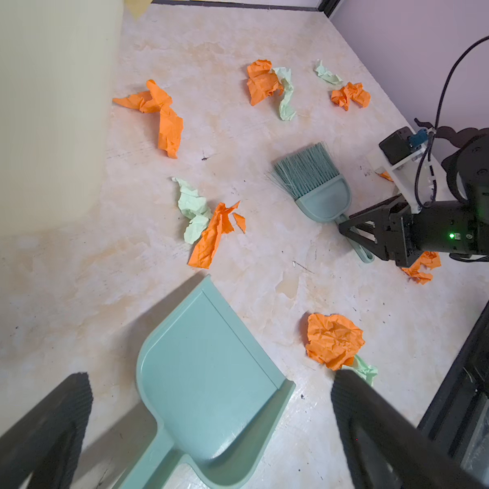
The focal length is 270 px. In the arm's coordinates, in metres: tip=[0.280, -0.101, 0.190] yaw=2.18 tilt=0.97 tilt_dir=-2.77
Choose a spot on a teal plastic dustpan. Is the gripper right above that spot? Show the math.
Teal plastic dustpan: pixel (214, 389)
Spot straight below the gripper: (142, 384)
Error right in the picture: about 0.071 m
Error up in the picture: about -0.005 m
Picture right, in the arm's axes = (cos(yaw), sin(yaw)) = (cos(2.18), sin(2.18)) = (-0.572, 0.820)
Picture up, in the arm's axes = (-sin(yaw), cos(yaw)) = (-0.820, -0.572)
Move = error right * picture right + error up * picture up = 0.071 * (-0.572, 0.820) + (-0.005) * (-0.820, -0.572) = (-0.037, 0.061) m
Target = tip + move = (0.280, -0.101) + (-0.037, 0.061) = (0.243, -0.040) m
Length of the move = sqrt((-0.037)^2 + 0.061^2) = 0.071 m
Lined up (within 0.02 m)? 0.071 >= 0.02, so no
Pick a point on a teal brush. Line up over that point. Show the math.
Teal brush: pixel (309, 177)
Spot straight below the gripper: (142, 384)
Error right in the picture: about 0.238 m
Error up in the picture: about 0.274 m
Picture right, in the arm's axes = (cos(yaw), sin(yaw)) = (cos(2.18), sin(2.18)) = (-0.572, 0.820)
Picture up, in the arm's axes = (-sin(yaw), cos(yaw)) = (-0.820, -0.572)
Move = error right * picture right + error up * picture up = 0.238 * (-0.572, 0.820) + 0.274 * (-0.820, -0.572) = (-0.361, 0.038) m
Target = tip + move = (0.280, -0.101) + (-0.361, 0.038) = (-0.081, -0.063) m
Length of the move = sqrt((-0.361)^2 + 0.038^2) = 0.363 m
Lined up to begin with (within 0.02 m)? 0.363 >= 0.02, so no
